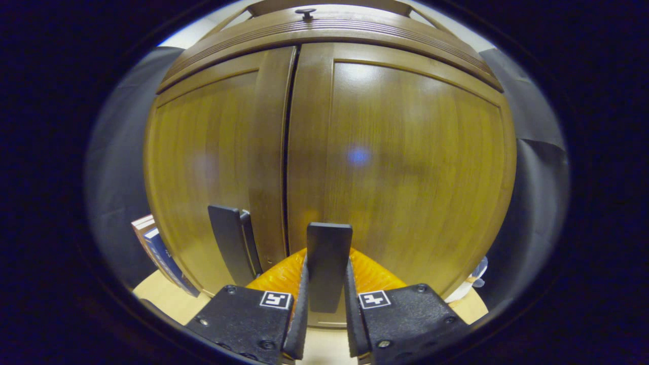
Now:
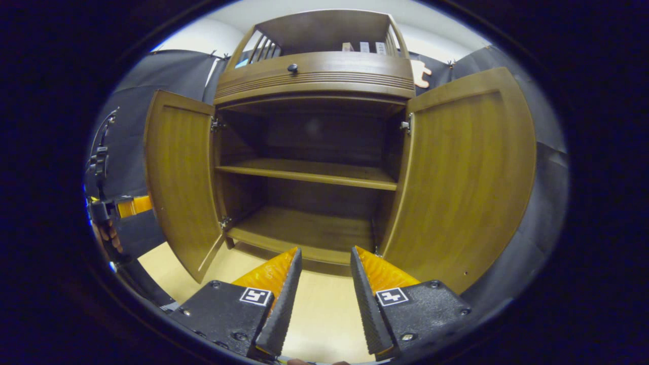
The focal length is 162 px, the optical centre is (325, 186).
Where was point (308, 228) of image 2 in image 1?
hidden
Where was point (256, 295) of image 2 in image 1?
on the gripper
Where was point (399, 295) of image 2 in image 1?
on the gripper
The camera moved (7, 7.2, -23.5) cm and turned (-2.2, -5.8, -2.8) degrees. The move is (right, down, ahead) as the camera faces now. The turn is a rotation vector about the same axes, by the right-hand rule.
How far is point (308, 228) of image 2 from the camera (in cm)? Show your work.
In image 1: hidden, so can't triangulate
Depth ≈ 63.6 cm
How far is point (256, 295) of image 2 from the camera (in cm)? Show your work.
In image 1: it moves with the camera, so can't triangulate
Depth ≈ 6.2 cm
